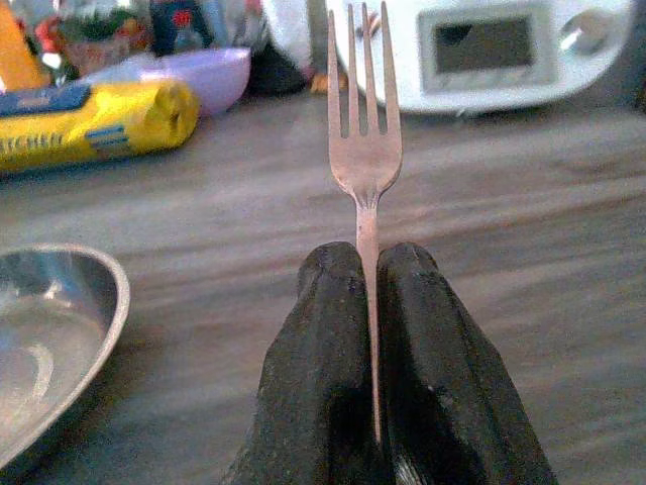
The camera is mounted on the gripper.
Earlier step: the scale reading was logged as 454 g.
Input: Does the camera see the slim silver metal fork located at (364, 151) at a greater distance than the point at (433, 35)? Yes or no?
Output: No
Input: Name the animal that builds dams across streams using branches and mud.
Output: The beaver
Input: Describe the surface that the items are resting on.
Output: They are on a grey surface with a streaky, wood-like grain.
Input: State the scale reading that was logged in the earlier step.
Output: The logged scale reading was 454 g.
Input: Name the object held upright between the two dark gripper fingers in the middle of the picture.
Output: It is a metal fork with four tines.
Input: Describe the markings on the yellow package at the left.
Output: Dark lettering and blue stripes
